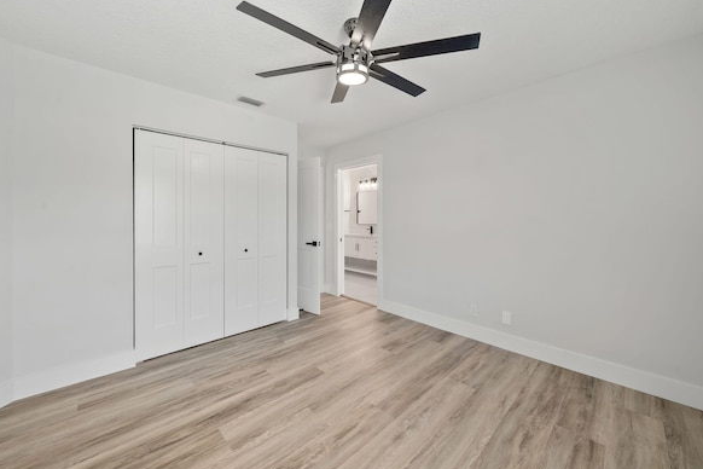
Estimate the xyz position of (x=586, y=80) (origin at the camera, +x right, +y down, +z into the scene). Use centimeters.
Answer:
(201, -132, 256)

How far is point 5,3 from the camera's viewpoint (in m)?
1.71

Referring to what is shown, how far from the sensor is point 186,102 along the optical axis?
288cm

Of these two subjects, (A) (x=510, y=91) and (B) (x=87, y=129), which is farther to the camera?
(A) (x=510, y=91)

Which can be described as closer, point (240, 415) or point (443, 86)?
point (240, 415)

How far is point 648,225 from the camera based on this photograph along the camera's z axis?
7.58 feet

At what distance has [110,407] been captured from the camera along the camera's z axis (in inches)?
78.8

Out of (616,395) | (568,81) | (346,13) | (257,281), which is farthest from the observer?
(257,281)

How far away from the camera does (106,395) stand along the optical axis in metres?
2.14

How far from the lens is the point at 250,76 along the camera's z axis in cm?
260

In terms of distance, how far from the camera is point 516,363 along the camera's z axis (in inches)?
108

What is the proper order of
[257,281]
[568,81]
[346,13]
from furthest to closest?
[257,281] > [568,81] > [346,13]

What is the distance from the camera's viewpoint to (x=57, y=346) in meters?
2.23

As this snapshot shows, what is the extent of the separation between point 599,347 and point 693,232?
1097mm

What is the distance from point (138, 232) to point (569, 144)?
4008 millimetres

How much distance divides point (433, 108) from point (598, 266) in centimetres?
228

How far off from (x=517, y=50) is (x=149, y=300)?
12.5 ft

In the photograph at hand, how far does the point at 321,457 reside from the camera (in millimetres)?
1605

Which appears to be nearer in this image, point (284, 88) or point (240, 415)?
point (240, 415)

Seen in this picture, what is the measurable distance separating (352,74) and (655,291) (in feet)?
9.13

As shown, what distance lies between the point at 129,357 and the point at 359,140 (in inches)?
154

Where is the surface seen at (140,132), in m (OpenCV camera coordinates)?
(-1.95, -0.94, 2.64)

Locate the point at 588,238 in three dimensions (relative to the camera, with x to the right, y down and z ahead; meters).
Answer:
(2.06, 0.04, 2.57)
